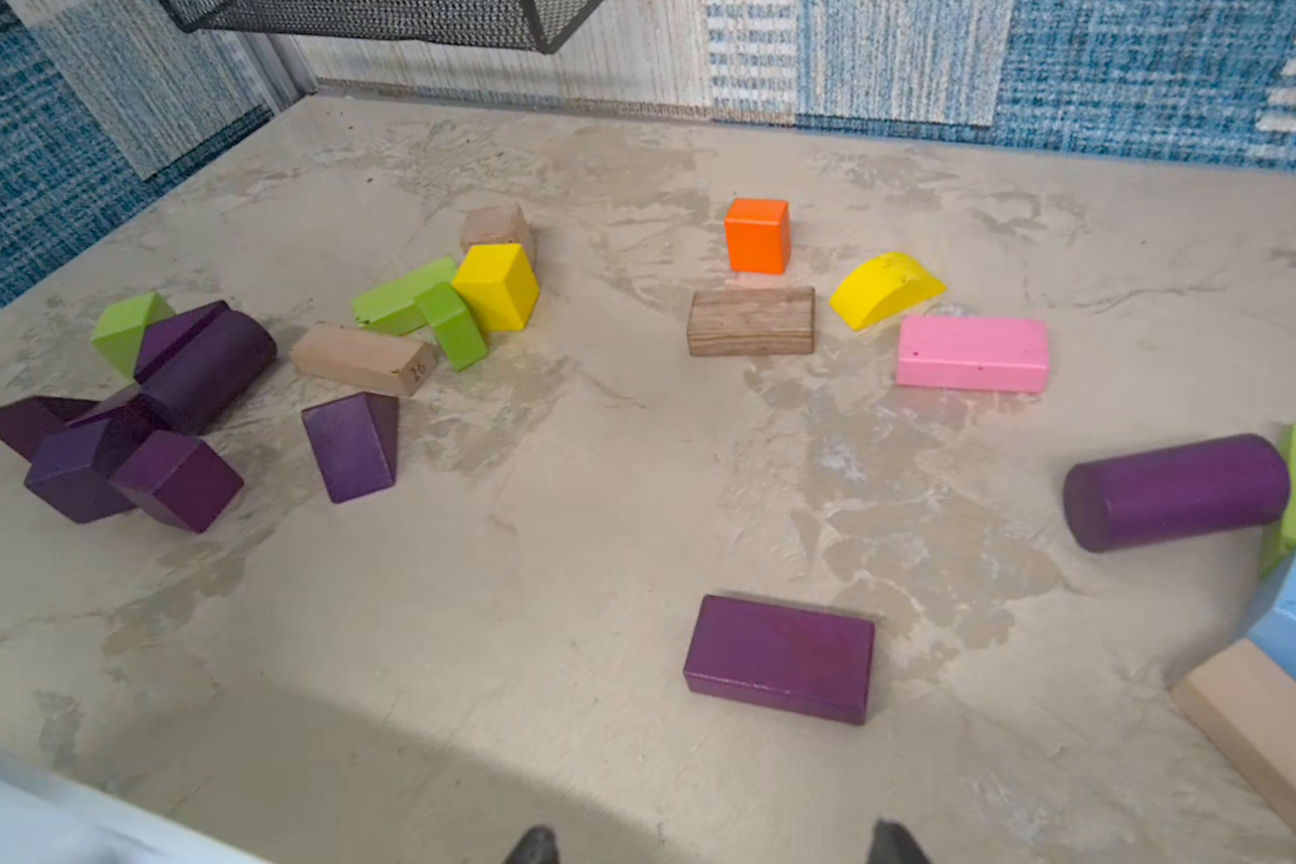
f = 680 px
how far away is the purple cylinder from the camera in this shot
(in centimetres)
22.3
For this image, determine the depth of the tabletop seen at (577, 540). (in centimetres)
27.8
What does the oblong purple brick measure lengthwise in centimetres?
5.9
